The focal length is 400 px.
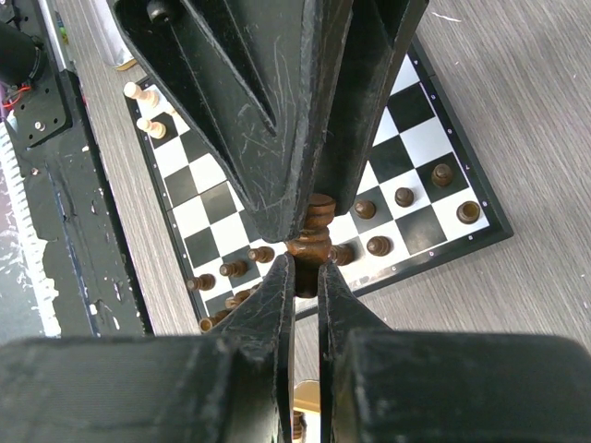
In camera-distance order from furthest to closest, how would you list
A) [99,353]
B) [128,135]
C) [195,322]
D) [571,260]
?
[128,135], [195,322], [571,260], [99,353]

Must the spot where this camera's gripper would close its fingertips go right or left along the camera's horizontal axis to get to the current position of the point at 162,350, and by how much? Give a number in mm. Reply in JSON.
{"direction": "left", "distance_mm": 16}

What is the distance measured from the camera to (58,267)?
0.46 m

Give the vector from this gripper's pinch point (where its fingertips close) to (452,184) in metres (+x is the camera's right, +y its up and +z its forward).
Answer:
(0.119, 0.047, 0.158)

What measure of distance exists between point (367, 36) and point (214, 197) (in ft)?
0.94

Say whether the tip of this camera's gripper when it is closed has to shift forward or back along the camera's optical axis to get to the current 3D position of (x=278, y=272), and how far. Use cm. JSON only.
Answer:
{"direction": "back", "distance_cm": 2.4}

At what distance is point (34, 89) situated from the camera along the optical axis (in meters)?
0.48

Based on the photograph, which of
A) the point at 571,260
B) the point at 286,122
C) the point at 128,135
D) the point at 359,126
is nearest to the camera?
the point at 286,122

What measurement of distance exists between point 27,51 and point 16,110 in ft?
0.24

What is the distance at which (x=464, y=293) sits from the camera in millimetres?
314

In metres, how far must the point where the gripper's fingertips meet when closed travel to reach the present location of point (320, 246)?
0.01

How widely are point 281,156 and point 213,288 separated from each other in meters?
0.28

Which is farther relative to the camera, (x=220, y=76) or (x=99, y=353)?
(x=220, y=76)

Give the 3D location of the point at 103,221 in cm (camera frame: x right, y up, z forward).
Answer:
(-20.7, 0.1, 44.3)

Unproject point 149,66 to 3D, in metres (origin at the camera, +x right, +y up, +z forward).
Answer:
(-0.040, 0.042, 0.111)

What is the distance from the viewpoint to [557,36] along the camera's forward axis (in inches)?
11.88

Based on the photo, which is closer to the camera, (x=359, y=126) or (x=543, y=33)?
(x=359, y=126)

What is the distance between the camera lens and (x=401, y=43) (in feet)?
0.38

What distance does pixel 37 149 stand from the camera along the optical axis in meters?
0.48

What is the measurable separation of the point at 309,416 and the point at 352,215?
17.7cm

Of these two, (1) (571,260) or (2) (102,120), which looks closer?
(1) (571,260)

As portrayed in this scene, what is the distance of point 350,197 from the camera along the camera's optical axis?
0.14 meters

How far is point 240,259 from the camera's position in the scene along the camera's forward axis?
36.6 cm

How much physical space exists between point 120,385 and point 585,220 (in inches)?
13.61

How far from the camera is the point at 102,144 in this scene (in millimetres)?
452

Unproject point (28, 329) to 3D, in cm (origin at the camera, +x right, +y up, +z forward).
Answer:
(-30.4, -12.4, 46.7)

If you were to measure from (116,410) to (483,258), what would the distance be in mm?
324
